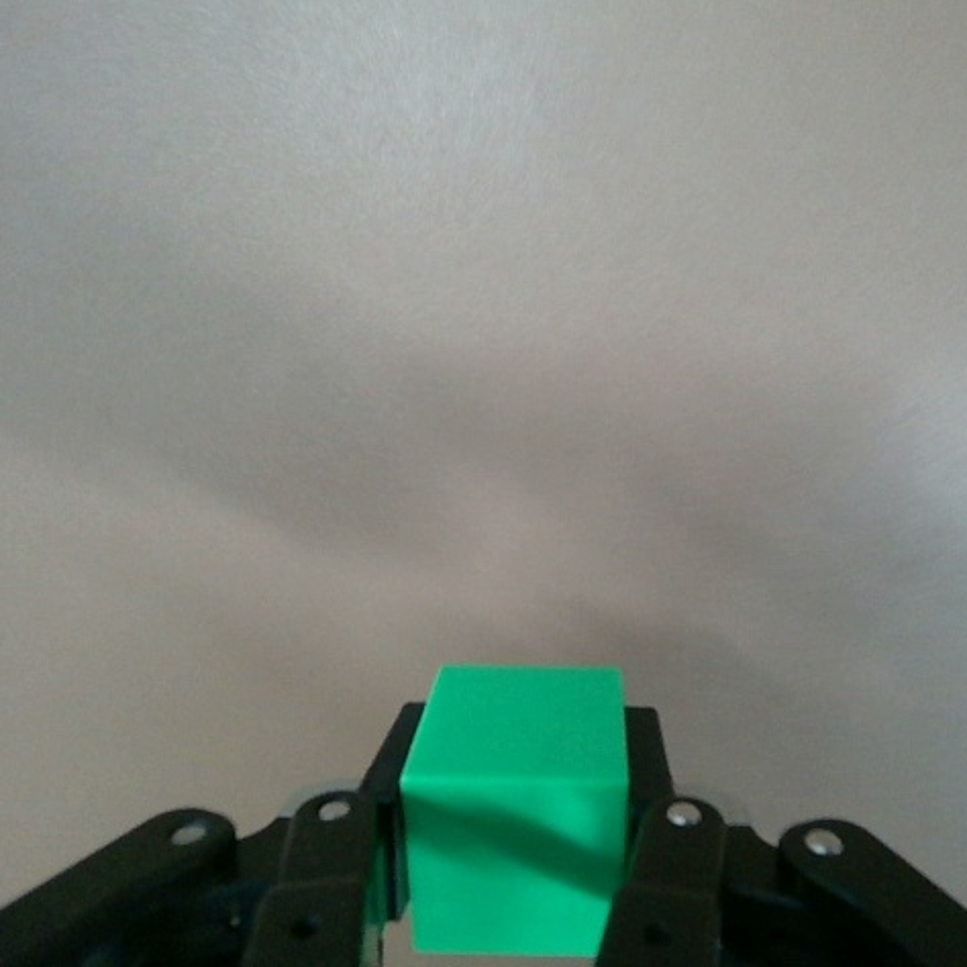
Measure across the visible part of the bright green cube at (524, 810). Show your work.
Physical size ≈ 3.4 cm
Edge pixels: (402, 808), (626, 813)
Size in the image = √((626 - 402)² + (813 - 808)²) = 224 px
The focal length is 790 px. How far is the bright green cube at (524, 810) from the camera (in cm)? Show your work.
Distance from the camera = focal length × physical size / size in the image = 790 × 3.4 / 224 = 12.0 cm
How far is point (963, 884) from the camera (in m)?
0.26
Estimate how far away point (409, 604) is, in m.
0.24
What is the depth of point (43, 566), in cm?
24.5
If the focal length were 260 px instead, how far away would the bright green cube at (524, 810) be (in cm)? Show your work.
Distance from the camera = focal length × physical size / size in the image = 260 × 3.4 / 224 = 3.9 cm
